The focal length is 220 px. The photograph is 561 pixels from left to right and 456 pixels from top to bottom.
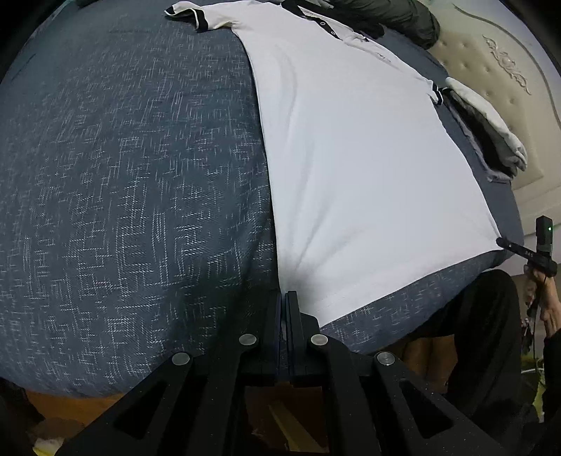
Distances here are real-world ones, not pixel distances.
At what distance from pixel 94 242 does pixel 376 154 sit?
300mm

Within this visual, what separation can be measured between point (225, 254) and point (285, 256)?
4.5 centimetres

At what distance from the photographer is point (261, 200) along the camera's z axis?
171mm

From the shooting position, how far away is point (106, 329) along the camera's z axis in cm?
10.9

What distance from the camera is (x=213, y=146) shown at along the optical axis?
169mm

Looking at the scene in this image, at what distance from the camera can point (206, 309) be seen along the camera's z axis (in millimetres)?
138

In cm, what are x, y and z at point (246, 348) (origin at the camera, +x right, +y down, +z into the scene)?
(-1.3, 3.7, 7.1)

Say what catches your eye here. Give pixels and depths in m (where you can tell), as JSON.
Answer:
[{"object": "blue-grey cover", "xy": [122, 175], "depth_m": 0.137}, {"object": "white polo shirt", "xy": [350, 158], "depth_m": 0.217}, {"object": "padded headboard", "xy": [508, 70]}]

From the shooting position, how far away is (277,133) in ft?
0.636

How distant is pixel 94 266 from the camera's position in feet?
0.380

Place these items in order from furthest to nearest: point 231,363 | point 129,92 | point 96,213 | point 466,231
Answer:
point 466,231, point 129,92, point 96,213, point 231,363

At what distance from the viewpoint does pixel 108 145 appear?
0.444ft

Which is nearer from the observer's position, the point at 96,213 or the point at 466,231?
the point at 96,213

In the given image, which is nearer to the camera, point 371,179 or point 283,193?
point 283,193

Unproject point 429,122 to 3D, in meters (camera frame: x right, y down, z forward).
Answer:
(0.319, -0.263, 0.341)

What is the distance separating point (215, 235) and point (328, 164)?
0.420 feet

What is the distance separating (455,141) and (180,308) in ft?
2.111

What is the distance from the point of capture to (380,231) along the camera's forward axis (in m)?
0.200
